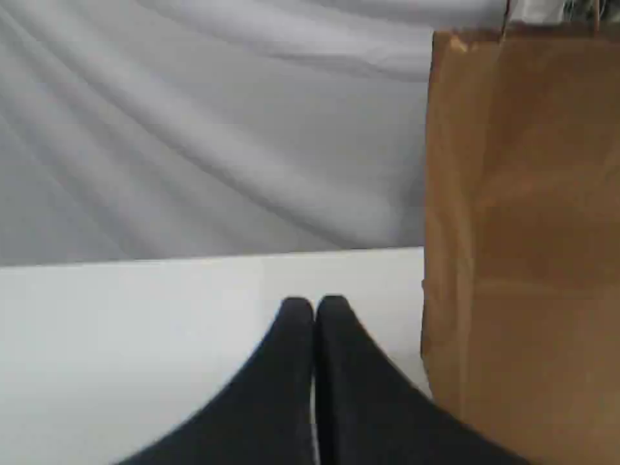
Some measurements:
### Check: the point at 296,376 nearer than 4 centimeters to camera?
no

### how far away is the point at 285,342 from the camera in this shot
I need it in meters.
0.097 meters

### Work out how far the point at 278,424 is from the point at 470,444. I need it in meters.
0.022 meters

